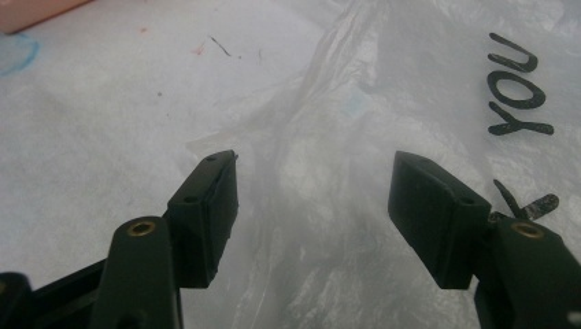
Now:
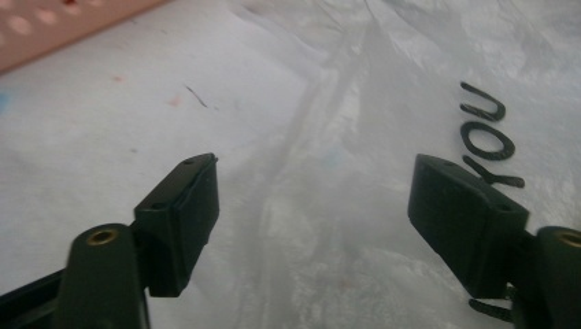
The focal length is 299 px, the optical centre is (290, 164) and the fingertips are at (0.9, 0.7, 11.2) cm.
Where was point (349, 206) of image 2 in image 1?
[365, 144]
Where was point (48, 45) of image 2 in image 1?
out of view
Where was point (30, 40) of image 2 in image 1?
out of view
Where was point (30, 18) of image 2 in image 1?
out of view
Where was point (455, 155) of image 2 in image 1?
[480, 101]
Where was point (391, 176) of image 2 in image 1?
[407, 115]
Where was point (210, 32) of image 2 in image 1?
out of view
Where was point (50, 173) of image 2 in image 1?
[81, 112]
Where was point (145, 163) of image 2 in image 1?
[170, 106]
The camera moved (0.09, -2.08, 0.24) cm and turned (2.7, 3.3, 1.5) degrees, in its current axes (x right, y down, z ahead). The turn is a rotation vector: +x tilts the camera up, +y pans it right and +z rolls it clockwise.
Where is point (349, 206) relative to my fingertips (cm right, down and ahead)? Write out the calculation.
In image 1: (365, 144)
Lens distortion: small
Without the rotation = (365, 144) rotated by (-2.7, -3.3, -1.5) degrees = (346, 157)
Parallax in y = 157 − 206 = -49 px
Pixels from centre = 157 − 164 = -7 px
Depth = (focal length × move down − pixels from centre × move ahead) ÷ parallax = (299 × (-2.08) − (-7) × 0.24) ÷ (-49) = (-621.92 − (-1.68)) ÷ (-49) = -620.24 ÷ (-49) = 12.7 cm
Right of the camera = (x − centre x) × depth ÷ focal length = (349 − 290) × 12.7 ÷ 299 = 2.5 cm
Down from the camera = (y − centre y) × depth ÷ focal length = (206 − 164) × 12.7 ÷ 299 = 1.8 cm
Offset = (right, down, depth) − fingertips = (2.5, 1.8, 12.7) − (0.9, 0.7, 11.2) = (1.6, 1.1, 1.5) cm
Between the fingers? maybe
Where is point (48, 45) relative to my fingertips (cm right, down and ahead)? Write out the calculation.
In image 1: out of view, so can't triangulate
Depth by eye ≈ 18.8 cm
Right of the camera = (x − centre x) × depth ÷ focal length = (48 − 290) × 18.8 ÷ 299 = -15.2 cm
Down from the camera = (y − centre y) × depth ÷ focal length = (45 − 164) × 18.8 ÷ 299 = -7.5 cm
Offset = (right, down, depth) − fingertips = (-15.2, -7.5, 18.8) − (0.9, 0.7, 11.2) = (-16.1, -8.2, 7.6) cm
Between the fingers? no
